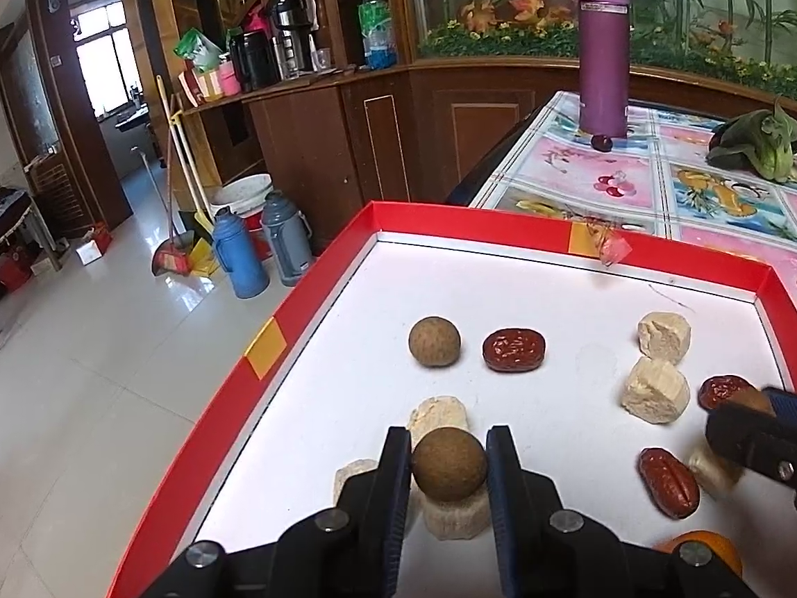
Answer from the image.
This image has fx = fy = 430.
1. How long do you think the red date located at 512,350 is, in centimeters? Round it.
approximately 3 cm
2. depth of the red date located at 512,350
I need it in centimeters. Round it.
approximately 18 cm
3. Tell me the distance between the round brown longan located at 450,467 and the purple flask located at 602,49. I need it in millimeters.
approximately 491 mm
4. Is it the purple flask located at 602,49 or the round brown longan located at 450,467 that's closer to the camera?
the round brown longan
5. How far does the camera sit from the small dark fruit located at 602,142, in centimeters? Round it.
approximately 41 cm
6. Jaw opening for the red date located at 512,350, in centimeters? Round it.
approximately 2 cm
